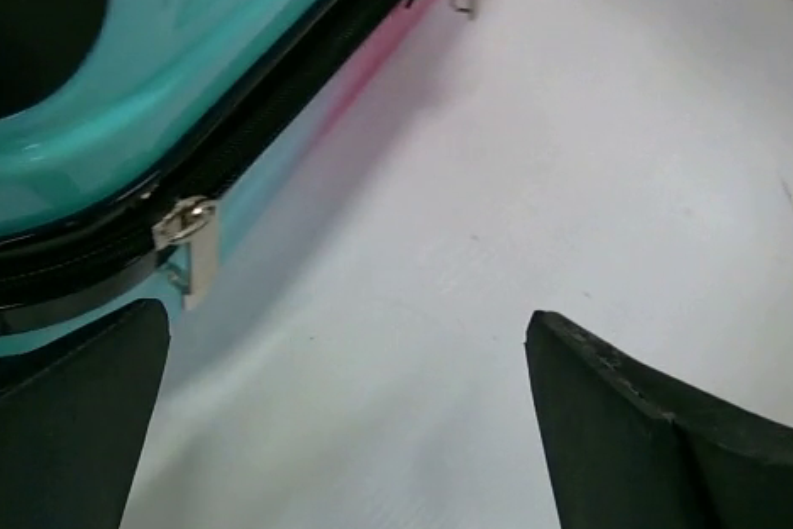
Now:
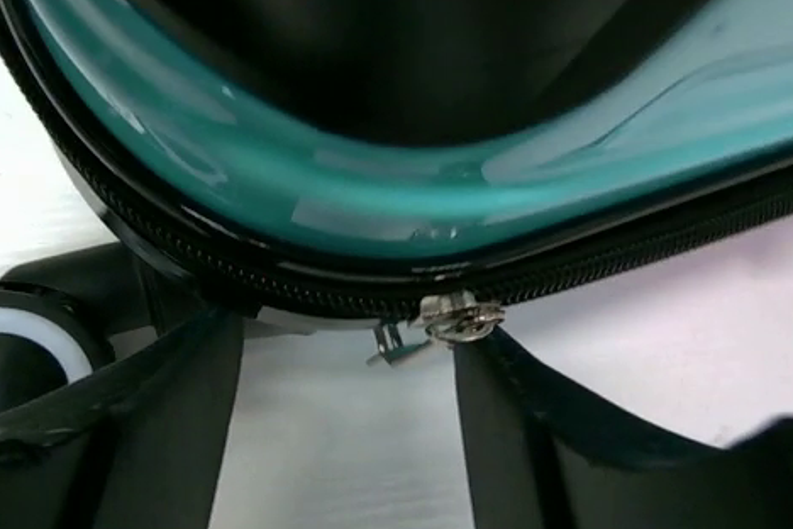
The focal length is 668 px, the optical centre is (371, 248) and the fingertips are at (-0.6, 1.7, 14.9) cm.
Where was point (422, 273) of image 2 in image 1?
[129, 198]
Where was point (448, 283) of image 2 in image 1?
[159, 197]
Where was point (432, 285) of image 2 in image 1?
[148, 205]
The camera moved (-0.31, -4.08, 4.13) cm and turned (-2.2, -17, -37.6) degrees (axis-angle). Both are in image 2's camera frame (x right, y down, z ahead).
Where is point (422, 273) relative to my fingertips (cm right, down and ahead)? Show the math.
Match in image 1: (129, 198)
Lens distortion: small
Without the rotation = (129, 198) rotated by (2.2, 17, 37.6) degrees = (407, 106)
Parallax in y = 106 - 273 = -167 px
Pixels from centre = 106 - 248 = -142 px
Depth = (focal length * move down - pixels from centre * move ahead) / parallax = (668 * (-4.08) - (-142) * 4.13) / (-167) = (-2725.44 - (-586.46)) / (-167) = -2138.98 / (-167) = 12.8 cm
Right of the camera = (x - centre x) * depth / focal length = (422 - 371) * 12.8 / 668 = 1.0 cm
Down from the camera = (y - centre y) * depth / focal length = (273 - 248) * 12.8 / 668 = 0.5 cm
Offset = (right, down, depth) - fingertips = (1.0, 0.5, 12.8) - (-0.6, 1.7, 14.9) = (1.6, -1.2, -2.1) cm
Is that point where the fingertips would close? no
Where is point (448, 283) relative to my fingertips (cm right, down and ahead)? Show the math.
Match in image 1: (159, 197)
Lens distortion: small
Without the rotation = (159, 197) rotated by (2.2, 17, 37.6) degrees = (430, 122)
Parallax in y = 122 - 283 = -161 px
Pixels from centre = 122 - 248 = -126 px
Depth = (focal length * move down - pixels from centre * move ahead) / parallax = (668 * (-4.08) - (-126) * 4.13) / (-161) = (-2725.44 - (-520.38)) / (-161) = -2205.06 / (-161) = 13.7 cm
Right of the camera = (x - centre x) * depth / focal length = (448 - 371) * 13.7 / 668 = 1.6 cm
Down from the camera = (y - centre y) * depth / focal length = (283 - 248) * 13.7 / 668 = 0.7 cm
Offset = (right, down, depth) - fingertips = (1.6, 0.7, 13.7) - (-0.6, 1.7, 14.9) = (2.2, -1.0, -1.2) cm
Is that point where the fingertips would close? maybe
